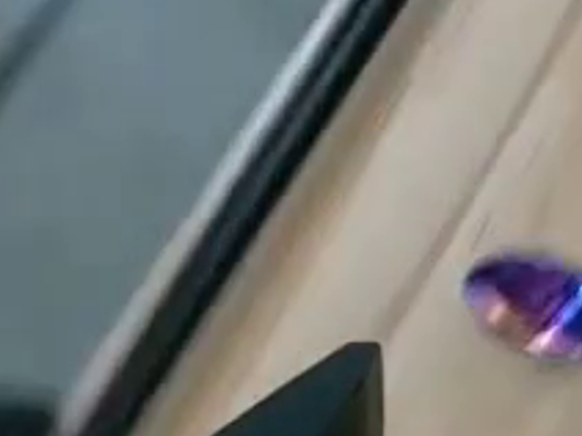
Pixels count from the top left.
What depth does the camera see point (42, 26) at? 6.4ft
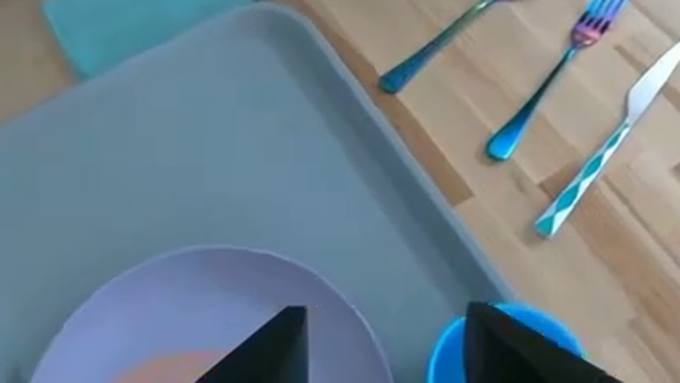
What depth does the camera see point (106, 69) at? 1.7ft
